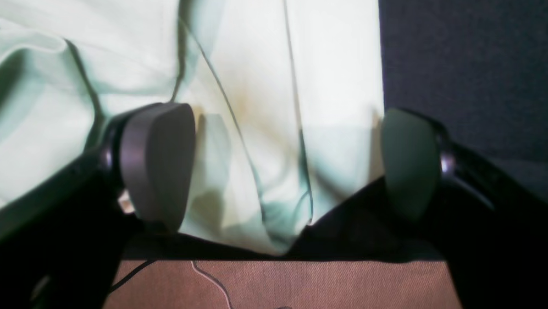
farther target (the spot at pixel (x=433, y=134), the spot at pixel (x=282, y=291)) = spot at pixel (x=282, y=291)
depth to the spot at pixel (x=348, y=20) (millimeters) = 125
sensor-to-spot at pixel (x=51, y=61) distance (millimeters) = 106
camera range gap the spot at pixel (x=209, y=120) over the spot at pixel (x=46, y=59) (millimeters) = 35
the spot at pixel (x=132, y=288) depth (millimeters) = 1110
